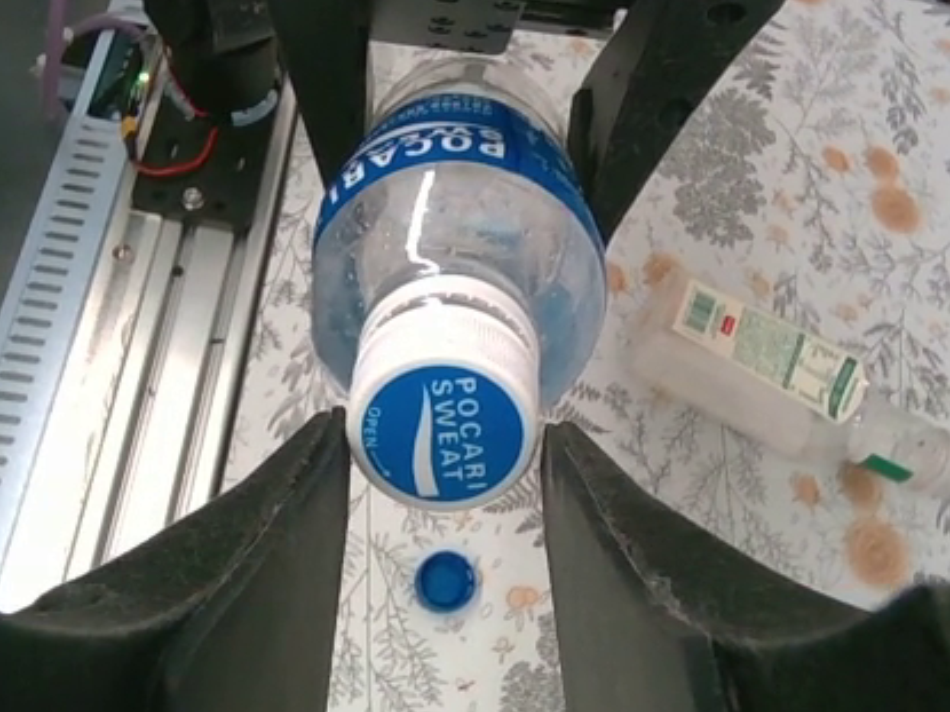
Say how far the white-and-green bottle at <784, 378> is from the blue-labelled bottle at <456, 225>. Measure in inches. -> Straight line: 15.0 in.
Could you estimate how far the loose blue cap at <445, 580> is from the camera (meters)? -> Its depth is about 0.467 m.
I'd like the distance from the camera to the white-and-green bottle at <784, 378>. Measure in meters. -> The white-and-green bottle at <784, 378> sits about 0.498 m away.
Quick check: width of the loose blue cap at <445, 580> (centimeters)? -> It measures about 3.5 cm.
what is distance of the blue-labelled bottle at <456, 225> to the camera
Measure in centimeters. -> I'd say 16.6 cm.
